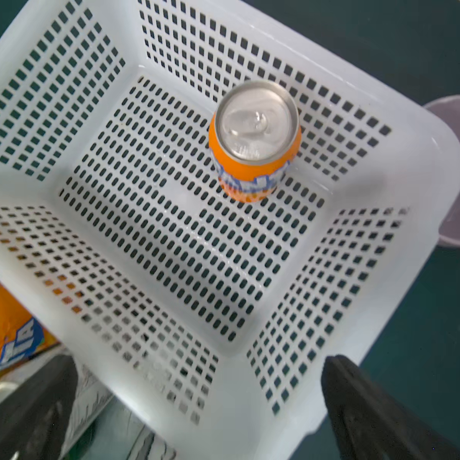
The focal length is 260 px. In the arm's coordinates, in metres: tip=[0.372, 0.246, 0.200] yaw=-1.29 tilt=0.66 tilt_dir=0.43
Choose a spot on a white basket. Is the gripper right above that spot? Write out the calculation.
White basket: at (202, 296)
Where the gripper would land: (213, 310)
Error right in the image ≈ -0.011 m
Error up in the image ≈ 0.013 m
Image right, in the arm's axes = (cos(yaw), sin(yaw)) = (cos(-1.29), sin(-1.29)) = (0.277, -0.961)
Image up, in the arm's axes = (-sin(yaw), cos(yaw)) = (0.961, 0.277)
Move = error right * image right + error up * image up = -0.011 * (0.277, -0.961) + 0.013 * (0.961, 0.277) = (0.009, 0.014) m
Goal = tip + move = (0.372, 0.246) + (0.009, 0.014) = (0.381, 0.260) m
Length of the move = sqrt(0.009^2 + 0.014^2) = 0.017 m
Lined up (within 0.02 m)? 0.017 < 0.02, so yes
